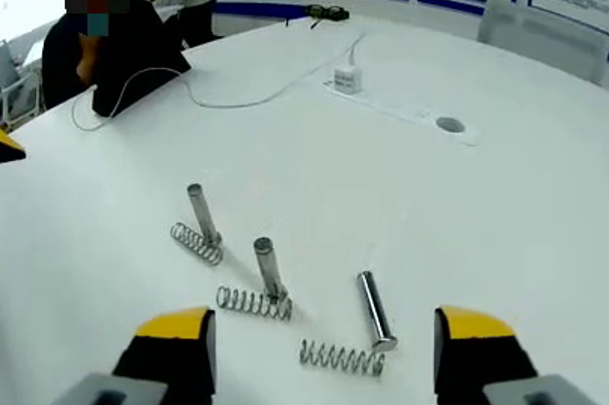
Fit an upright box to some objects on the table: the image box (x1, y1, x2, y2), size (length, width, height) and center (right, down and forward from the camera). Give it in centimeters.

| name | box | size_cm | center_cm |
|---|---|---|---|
| metal pin | [253, 236, 288, 300] | [1.2, 0.8, 5.7] | [-2.1, 4.7, 20.0] |
| metal pin | [187, 184, 222, 247] | [1.3, 0.9, 5.7] | [-7.8, 1.3, 24.1] |

